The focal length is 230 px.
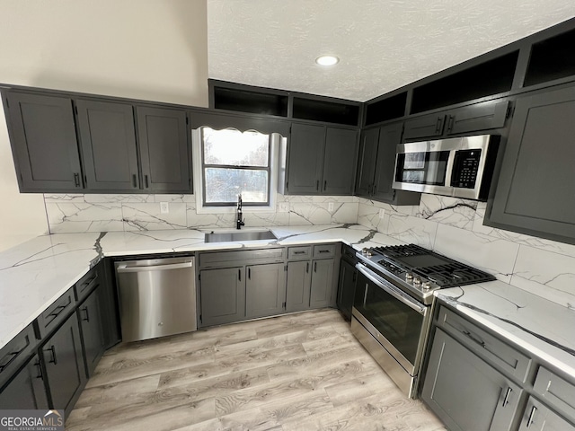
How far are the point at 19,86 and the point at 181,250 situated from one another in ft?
5.58

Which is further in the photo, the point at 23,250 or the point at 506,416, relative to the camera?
the point at 23,250

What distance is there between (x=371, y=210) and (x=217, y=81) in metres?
2.33

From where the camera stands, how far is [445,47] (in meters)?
1.48

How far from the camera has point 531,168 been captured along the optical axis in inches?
51.5

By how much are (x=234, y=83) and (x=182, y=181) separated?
1098mm

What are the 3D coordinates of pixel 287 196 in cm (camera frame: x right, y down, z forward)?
(-1, -25, 297)

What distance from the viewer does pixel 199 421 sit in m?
1.52

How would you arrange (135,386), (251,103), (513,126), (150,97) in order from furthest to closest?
(251,103), (150,97), (135,386), (513,126)

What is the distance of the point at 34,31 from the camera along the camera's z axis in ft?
5.69

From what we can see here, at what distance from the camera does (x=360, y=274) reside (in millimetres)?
2230

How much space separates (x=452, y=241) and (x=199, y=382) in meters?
2.43

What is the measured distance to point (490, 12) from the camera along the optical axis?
1145 mm

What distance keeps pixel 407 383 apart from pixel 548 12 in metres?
2.37

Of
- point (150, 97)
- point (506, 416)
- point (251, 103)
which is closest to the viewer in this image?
point (506, 416)

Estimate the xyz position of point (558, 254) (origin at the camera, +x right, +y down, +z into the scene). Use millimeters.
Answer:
(1676, 242, 1425)

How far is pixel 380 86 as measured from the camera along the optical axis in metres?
2.23

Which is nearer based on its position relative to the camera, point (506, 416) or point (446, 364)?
point (506, 416)

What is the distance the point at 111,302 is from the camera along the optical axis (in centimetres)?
198

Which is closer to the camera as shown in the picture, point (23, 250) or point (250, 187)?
point (23, 250)

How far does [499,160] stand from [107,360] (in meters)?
3.33

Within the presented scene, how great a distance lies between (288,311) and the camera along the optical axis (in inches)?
102

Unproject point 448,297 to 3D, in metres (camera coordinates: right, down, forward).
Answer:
(1.02, 0.52, 1.45)
